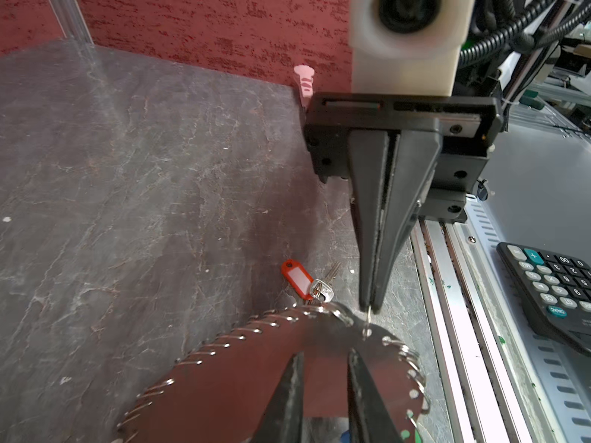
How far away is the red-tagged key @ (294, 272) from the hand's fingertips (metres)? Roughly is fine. 0.17
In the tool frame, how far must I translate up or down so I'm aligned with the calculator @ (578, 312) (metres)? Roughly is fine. down 0.10
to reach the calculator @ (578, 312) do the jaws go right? yes
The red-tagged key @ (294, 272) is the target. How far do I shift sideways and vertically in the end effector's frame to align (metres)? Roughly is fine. left 0.03, down 0.07
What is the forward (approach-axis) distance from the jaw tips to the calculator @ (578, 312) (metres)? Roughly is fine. 0.12
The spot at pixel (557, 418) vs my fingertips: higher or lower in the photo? lower
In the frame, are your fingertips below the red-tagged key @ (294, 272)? yes
